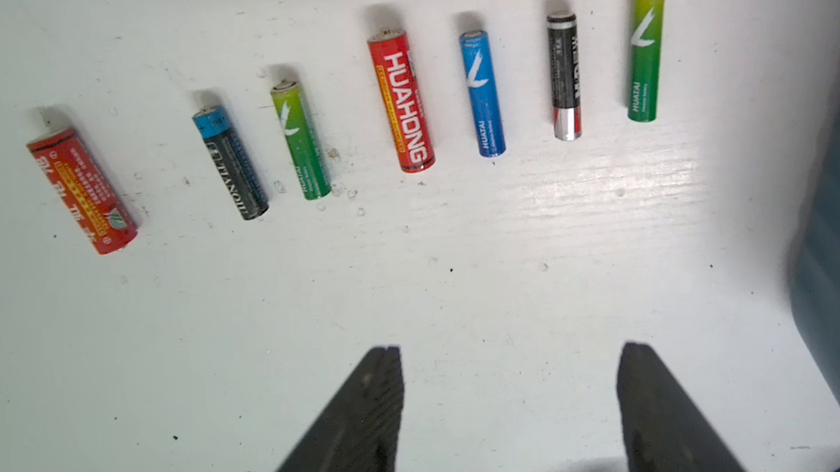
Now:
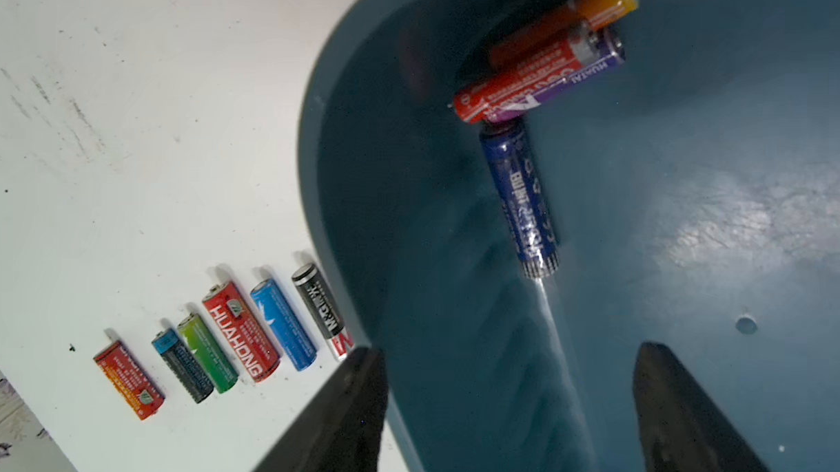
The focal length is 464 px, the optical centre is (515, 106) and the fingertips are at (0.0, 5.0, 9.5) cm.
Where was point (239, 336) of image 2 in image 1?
[412, 103]
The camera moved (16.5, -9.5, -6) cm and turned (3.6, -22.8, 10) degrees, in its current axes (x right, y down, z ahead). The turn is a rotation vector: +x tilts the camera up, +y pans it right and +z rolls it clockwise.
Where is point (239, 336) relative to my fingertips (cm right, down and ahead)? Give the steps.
Match in image 1: (412, 103)
Lens distortion: small
With the camera's turn undone = (412, 103) rotated by (-3.6, 22.8, -10) degrees = (602, 134)
Disparity in x = 602 - 239 = 363 px
Pixels from centre = 602 - 515 = 87 px
Depth = (focal length * move right - pixels from centre * move ahead) / disparity = (464 * 16.5 - 87 * (-6)) / 363 = (7656 - (-522)) / 363 = 8178 / 363 = 22.5 cm
Right of the camera ~ -13.4 cm
Down from the camera ~ 10.5 cm
Offset = (right, down, depth) - fingertips = (-13.4, 10.5, 22.5) - (0.0, 5.0, 9.5) = (-13.4, 5.5, 13.0) cm
If I closed now, would that point be between the fingertips? no
